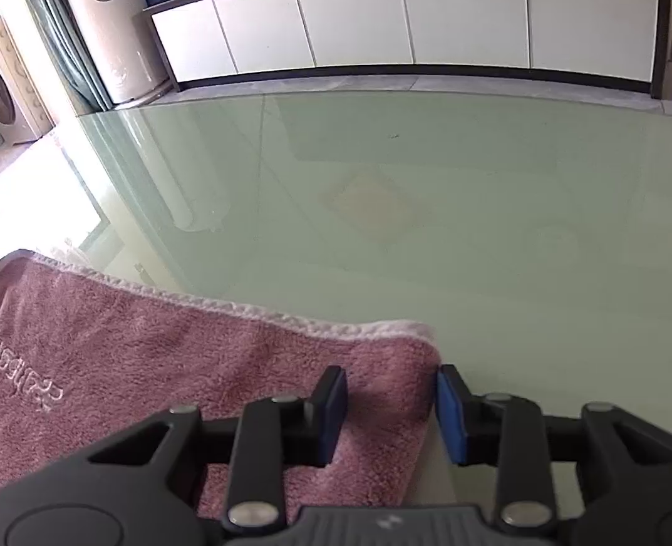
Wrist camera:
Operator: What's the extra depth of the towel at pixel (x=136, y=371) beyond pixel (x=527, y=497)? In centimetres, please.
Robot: ~13.2 centimeters.
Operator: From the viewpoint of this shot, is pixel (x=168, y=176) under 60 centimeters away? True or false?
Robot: True.
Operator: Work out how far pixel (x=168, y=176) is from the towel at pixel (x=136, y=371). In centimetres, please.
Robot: ~17.8 centimeters.
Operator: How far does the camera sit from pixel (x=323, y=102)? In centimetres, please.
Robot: ~33.8 centimeters.
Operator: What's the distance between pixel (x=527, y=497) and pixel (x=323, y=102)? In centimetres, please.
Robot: ~32.5 centimeters.
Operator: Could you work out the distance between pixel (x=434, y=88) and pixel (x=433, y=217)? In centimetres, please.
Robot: ~122.9 centimeters.
